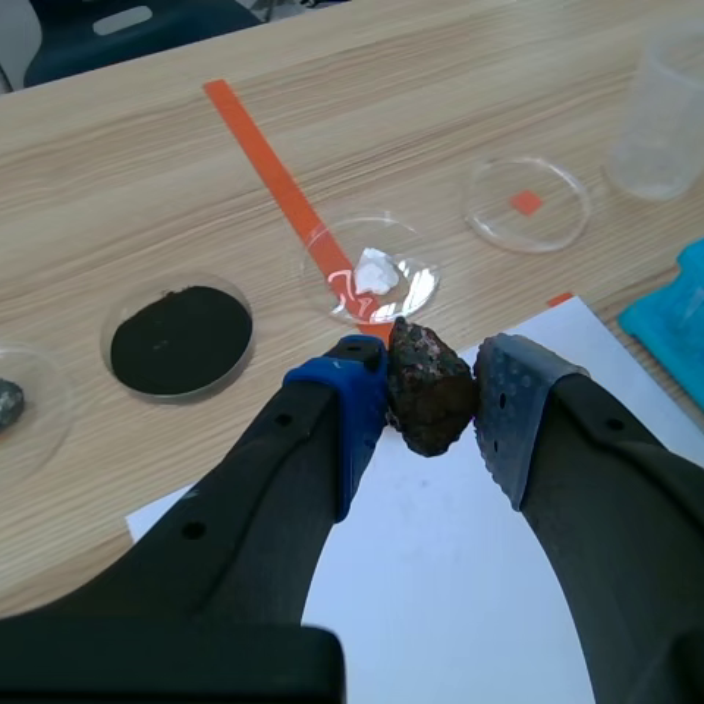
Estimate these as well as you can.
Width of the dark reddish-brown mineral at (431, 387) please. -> That'd be about 2.1 centimetres.
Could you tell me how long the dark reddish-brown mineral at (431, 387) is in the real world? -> Maybe 3.1 centimetres.
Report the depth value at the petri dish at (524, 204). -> 41.6 centimetres, roughly.
